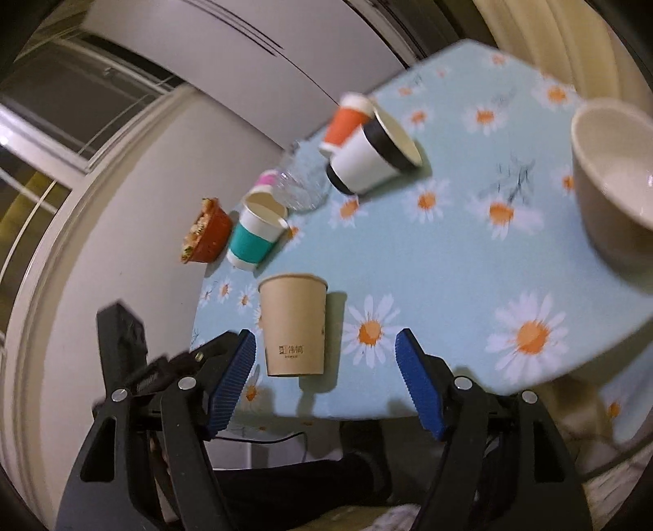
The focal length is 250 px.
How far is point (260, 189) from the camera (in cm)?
36.4
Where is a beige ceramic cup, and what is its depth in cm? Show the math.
Location: (293, 299)
Edges: (293, 273), (293, 375)
Size in the image = 375 - 273 = 102 px
True size: about 8.6 cm
Distance from the camera = focal length * true size / size in the image = 250 * 8.6 / 102 = 21.1 cm
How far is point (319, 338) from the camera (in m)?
0.213
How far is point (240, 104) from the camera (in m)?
1.289
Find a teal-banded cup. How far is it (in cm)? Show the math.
Location: (261, 225)
Edges: (239, 220), (272, 247)
Size in the image = sqrt((272 - 239)^2 + (247 - 220)^2) = 43 px
True size: about 6.4 cm
Distance from the camera = focal length * true size / size in the image = 250 * 6.4 / 43 = 37.2 cm
